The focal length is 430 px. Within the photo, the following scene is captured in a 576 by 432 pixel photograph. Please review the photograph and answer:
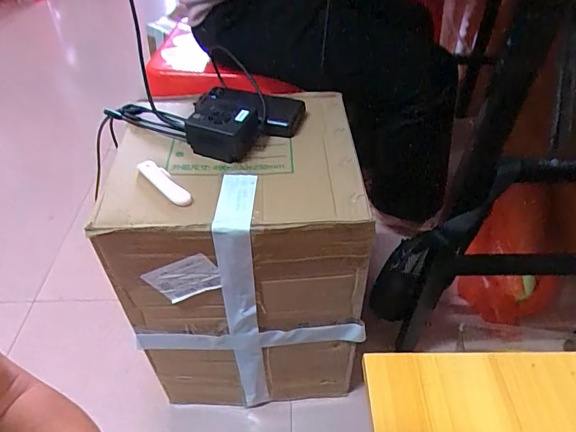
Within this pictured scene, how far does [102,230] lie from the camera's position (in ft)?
1.584

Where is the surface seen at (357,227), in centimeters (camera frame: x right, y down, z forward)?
(8.0, 1.3, 50.3)

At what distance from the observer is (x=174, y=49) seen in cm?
85.3

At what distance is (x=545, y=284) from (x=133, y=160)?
856mm

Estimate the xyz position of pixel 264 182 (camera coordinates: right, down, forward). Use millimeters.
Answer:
(-30, -43, 562)

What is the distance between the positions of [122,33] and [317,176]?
779mm

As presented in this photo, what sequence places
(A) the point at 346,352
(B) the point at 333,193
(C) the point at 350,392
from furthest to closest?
(C) the point at 350,392 → (A) the point at 346,352 → (B) the point at 333,193

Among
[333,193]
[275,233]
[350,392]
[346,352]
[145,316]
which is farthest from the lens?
[350,392]

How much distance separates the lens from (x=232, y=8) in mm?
541

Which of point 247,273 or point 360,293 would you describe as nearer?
point 247,273

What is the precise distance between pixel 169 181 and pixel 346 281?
264 millimetres

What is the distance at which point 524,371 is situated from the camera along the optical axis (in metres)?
0.344

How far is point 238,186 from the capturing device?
1.748 feet

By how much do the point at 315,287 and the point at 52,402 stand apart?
350 mm

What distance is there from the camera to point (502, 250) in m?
0.677

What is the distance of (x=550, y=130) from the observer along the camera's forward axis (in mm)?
508

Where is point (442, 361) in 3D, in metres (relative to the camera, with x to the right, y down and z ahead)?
(0.125, 0.118, 0.351)

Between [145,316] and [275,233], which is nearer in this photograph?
[275,233]

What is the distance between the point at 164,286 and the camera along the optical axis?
566mm

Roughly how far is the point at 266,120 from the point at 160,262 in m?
0.234

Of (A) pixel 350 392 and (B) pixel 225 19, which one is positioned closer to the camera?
(B) pixel 225 19

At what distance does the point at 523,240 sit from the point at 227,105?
1.567 feet

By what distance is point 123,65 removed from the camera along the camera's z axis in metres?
1.097
